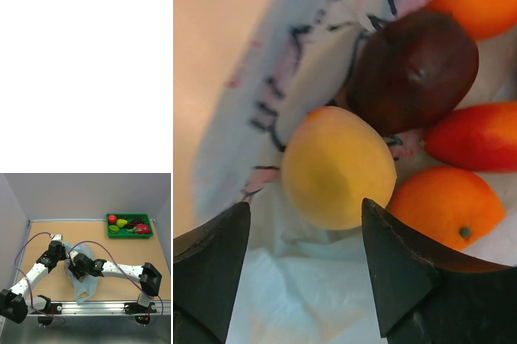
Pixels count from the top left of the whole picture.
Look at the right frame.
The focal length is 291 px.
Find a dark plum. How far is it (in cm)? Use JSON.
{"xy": [416, 65], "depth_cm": 16.6}
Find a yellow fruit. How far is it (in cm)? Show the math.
Location: (336, 169)
Edges: (297, 209), (376, 131)
Apparent span = √((376 − 297)² + (209 − 131)²) = 111 px
Actual span ≈ 7.1 cm
Depth = focal length × actual span ÷ apparent span = 291 × 7.1 ÷ 111 = 18.6 cm
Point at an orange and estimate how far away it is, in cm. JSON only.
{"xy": [449, 205], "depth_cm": 18.1}
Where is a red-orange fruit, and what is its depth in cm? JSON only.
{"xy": [490, 135], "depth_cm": 17.4}
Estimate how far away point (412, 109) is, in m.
0.179
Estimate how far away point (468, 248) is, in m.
0.240
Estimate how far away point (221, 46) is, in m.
0.240
